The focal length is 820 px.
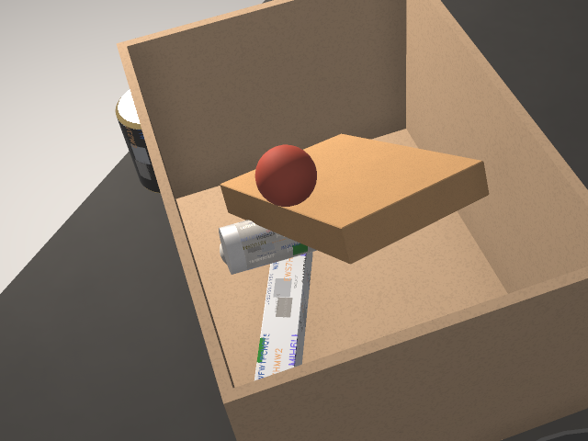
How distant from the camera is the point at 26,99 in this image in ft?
8.00

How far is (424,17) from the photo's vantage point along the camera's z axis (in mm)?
803

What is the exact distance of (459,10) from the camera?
43.83 inches

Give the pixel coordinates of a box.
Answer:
(284, 316)

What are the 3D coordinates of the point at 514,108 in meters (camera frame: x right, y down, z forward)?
(0.180, -0.091, 0.668)

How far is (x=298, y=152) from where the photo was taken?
68.8 cm

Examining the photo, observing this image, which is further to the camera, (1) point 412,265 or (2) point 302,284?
(1) point 412,265

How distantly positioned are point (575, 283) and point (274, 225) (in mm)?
285

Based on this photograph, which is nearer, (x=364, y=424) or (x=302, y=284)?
(x=364, y=424)

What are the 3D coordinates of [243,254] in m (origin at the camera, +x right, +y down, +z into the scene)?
(-0.048, 0.032, 0.771)

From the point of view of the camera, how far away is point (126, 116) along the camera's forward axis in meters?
0.88

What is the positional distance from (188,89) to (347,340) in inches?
11.69

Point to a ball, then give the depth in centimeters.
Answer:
[286, 175], 67.7 centimeters

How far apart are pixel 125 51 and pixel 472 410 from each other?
445 mm

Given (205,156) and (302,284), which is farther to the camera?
(205,156)

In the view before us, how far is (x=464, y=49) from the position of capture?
28.67 inches

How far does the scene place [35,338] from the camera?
0.84m

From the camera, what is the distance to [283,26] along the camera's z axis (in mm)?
812

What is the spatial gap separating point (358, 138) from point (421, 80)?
94 mm
